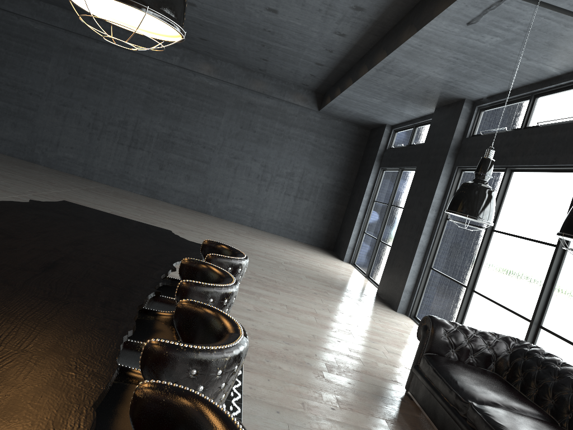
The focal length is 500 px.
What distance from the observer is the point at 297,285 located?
27.0 ft

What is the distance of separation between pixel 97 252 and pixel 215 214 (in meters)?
11.9

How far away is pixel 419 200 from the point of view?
9.08m

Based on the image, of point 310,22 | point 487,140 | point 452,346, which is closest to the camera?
point 452,346

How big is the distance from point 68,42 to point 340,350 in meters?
12.4

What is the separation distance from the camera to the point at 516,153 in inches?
259

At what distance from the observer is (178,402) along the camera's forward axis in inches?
41.7

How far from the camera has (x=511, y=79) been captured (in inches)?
265

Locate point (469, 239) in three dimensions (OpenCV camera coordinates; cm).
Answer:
(272, 44, 737)

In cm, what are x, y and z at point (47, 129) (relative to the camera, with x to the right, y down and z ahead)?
(-673, -226, 1398)

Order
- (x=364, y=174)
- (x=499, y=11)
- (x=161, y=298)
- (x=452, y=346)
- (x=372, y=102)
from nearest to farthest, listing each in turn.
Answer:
1. (x=161, y=298)
2. (x=452, y=346)
3. (x=499, y=11)
4. (x=372, y=102)
5. (x=364, y=174)

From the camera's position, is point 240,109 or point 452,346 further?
point 240,109

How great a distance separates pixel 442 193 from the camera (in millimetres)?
8463

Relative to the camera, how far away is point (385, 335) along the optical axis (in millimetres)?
6739

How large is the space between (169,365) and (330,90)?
12390 mm

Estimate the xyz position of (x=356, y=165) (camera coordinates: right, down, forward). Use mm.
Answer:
(2090, -1325, 14771)

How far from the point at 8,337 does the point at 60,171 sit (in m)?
13.8

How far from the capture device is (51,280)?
2.04 meters

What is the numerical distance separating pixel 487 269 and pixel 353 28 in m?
4.39

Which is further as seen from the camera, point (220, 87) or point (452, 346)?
point (220, 87)

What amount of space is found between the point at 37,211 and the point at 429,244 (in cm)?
664

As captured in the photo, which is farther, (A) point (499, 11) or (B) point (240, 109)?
(B) point (240, 109)

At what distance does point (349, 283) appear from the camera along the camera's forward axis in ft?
33.2
